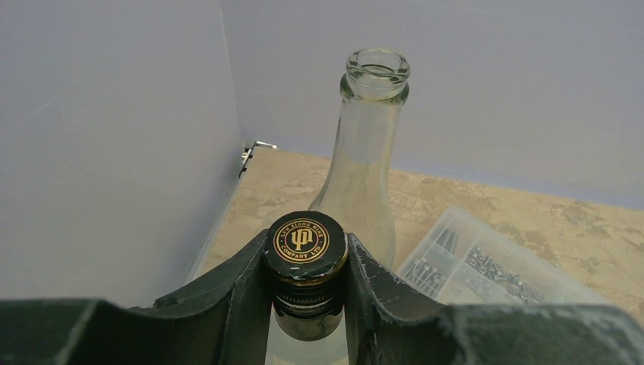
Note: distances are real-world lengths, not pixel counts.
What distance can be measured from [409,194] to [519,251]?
0.531 ft

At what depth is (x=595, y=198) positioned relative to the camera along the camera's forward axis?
1.639 feet

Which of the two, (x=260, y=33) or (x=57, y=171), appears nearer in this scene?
(x=57, y=171)

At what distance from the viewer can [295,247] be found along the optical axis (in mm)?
108

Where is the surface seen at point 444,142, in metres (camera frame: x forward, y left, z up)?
(0.482, -0.175, 0.061)

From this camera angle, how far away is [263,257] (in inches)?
4.43

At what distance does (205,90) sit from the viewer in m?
0.401

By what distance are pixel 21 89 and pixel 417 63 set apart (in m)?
0.377

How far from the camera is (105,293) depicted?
0.283m

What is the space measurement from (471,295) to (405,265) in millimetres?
75

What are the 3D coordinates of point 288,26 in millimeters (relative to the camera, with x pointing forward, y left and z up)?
(405, 46, 194)

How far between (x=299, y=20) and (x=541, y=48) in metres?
0.282

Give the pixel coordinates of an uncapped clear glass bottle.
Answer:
(366, 152)

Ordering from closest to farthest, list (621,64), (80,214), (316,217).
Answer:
(316,217)
(80,214)
(621,64)

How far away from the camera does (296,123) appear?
50.8cm

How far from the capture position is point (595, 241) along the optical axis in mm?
453

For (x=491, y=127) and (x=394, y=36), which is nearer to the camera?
(x=394, y=36)

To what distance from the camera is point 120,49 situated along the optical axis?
25.7 centimetres
